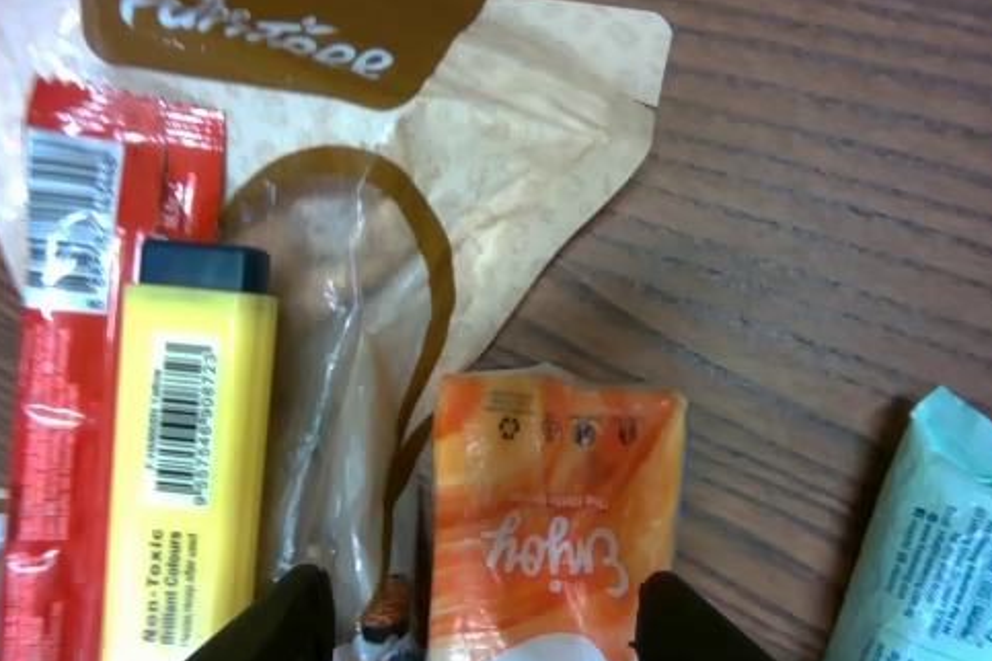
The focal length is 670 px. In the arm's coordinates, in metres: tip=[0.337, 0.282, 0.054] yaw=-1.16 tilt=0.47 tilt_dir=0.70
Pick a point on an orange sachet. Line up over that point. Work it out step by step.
Orange sachet: at (547, 528)
Going straight down, the gripper lands at: (504, 568)
Error right in the picture ≈ 0.007 m
Error up in the picture ≈ 0.007 m
Picture right, in the arm's axes = (cos(yaw), sin(yaw)) = (cos(-1.16), sin(-1.16)) = (0.399, -0.917)
Picture up, in the arm's axes = (-sin(yaw), cos(yaw)) = (0.917, 0.399)
Move = error right × picture right + error up × picture up = 0.007 × (0.399, -0.917) + 0.007 × (0.917, 0.399) = (0.009, -0.004) m
Goal = tip + move = (0.337, 0.282) + (0.009, -0.004) = (0.346, 0.278) m
Distance to move = √(0.009² + (-0.004)²) = 0.010 m
Lined up before moving (within 0.02 m)? 0.010 < 0.02, so yes
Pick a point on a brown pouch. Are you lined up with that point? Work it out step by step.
Brown pouch: at (454, 115)
Going straight down, the gripper lands at: (504, 568)
Error right in the picture ≈ -0.010 m
Error up in the picture ≈ 0.080 m
Picture right, in the arm's axes = (cos(yaw), sin(yaw)) = (cos(-1.16), sin(-1.16)) = (0.399, -0.917)
Picture up, in the arm's axes = (-sin(yaw), cos(yaw)) = (0.917, 0.399)
Move = error right × picture right + error up × picture up = -0.010 × (0.399, -0.917) + 0.080 × (0.917, 0.399) = (0.069, 0.041) m
Goal = tip + move = (0.337, 0.282) + (0.069, 0.041) = (0.406, 0.323) m
Distance to move = √(0.069² + 0.041²) = 0.080 m
Lined up (within 0.02 m)? 0.080 ≥ 0.02, so no
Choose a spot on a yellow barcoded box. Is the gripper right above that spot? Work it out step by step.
Yellow barcoded box: at (192, 464)
Going straight down, the gripper lands at: (504, 568)
Error right in the picture ≈ -0.052 m
Error up in the picture ≈ 0.017 m
Picture right, in the arm's axes = (cos(yaw), sin(yaw)) = (cos(-1.16), sin(-1.16)) = (0.399, -0.917)
Picture up, in the arm's axes = (-sin(yaw), cos(yaw)) = (0.917, 0.399)
Move = error right × picture right + error up × picture up = -0.052 × (0.399, -0.917) + 0.017 × (0.917, 0.399) = (-0.005, 0.054) m
Goal = tip + move = (0.337, 0.282) + (-0.005, 0.054) = (0.332, 0.336) m
Distance to move = √((-0.005)² + 0.054²) = 0.054 m
Lined up (within 0.02 m)? 0.054 ≥ 0.02, so no
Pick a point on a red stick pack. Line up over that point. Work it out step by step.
Red stick pack: at (66, 362)
Going straight down, the gripper lands at: (504, 568)
Error right in the picture ≈ -0.080 m
Error up in the picture ≈ 0.034 m
Picture right, in the arm's axes = (cos(yaw), sin(yaw)) = (cos(-1.16), sin(-1.16)) = (0.399, -0.917)
Picture up, in the arm's axes = (-sin(yaw), cos(yaw)) = (0.917, 0.399)
Move = error right × picture right + error up × picture up = -0.080 × (0.399, -0.917) + 0.034 × (0.917, 0.399) = (-0.001, 0.087) m
Goal = tip + move = (0.337, 0.282) + (-0.001, 0.087) = (0.336, 0.369) m
Distance to move = √((-0.001)² + 0.087²) = 0.087 m
Lined up before moving (within 0.02 m)? 0.087 ≥ 0.02, so no
